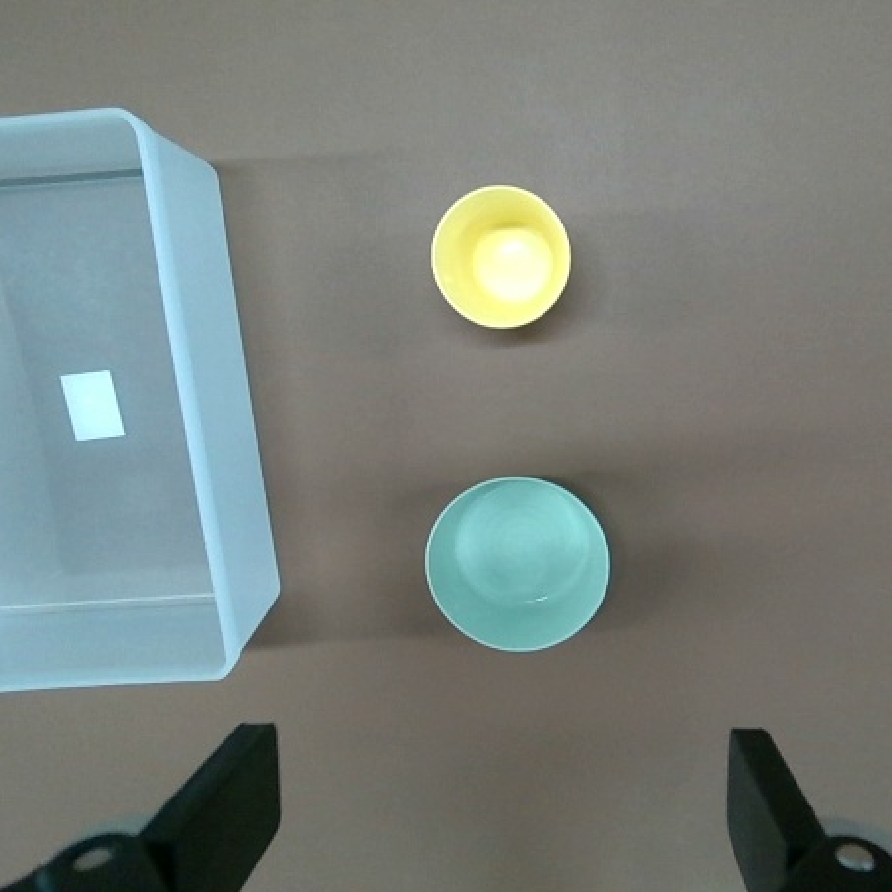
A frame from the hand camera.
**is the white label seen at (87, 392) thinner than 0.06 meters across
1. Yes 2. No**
1

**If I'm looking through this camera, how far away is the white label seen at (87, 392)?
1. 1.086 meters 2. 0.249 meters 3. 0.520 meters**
3

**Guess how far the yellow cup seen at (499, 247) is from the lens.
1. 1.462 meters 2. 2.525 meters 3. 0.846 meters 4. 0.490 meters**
4

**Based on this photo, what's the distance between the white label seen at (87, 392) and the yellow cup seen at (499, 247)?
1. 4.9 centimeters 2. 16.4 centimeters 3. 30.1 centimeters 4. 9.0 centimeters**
3

